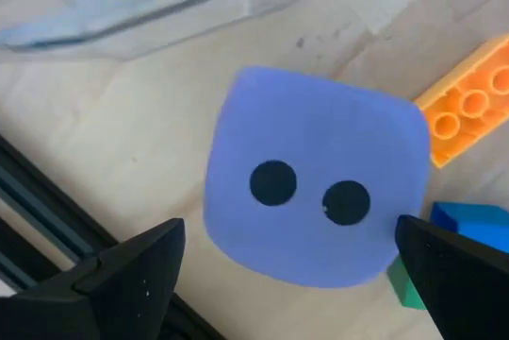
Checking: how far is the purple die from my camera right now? 4.1 inches
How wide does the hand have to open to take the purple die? 3.0 inches
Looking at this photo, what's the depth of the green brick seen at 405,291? 6.7 inches
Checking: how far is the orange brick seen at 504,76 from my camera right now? 5.5 inches
